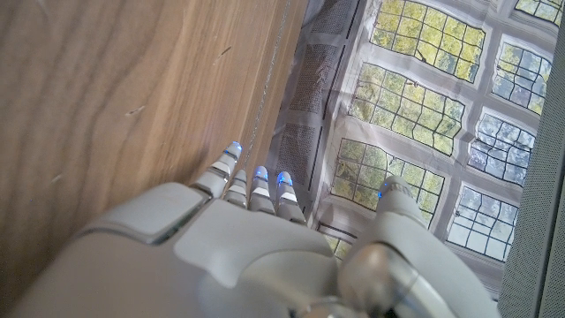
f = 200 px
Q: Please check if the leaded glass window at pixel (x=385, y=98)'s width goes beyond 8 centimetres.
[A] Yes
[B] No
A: [A] Yes
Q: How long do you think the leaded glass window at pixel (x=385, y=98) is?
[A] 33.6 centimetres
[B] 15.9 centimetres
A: [A] 33.6 centimetres
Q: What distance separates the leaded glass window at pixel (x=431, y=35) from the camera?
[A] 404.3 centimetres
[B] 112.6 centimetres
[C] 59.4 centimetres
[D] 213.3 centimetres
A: [C] 59.4 centimetres
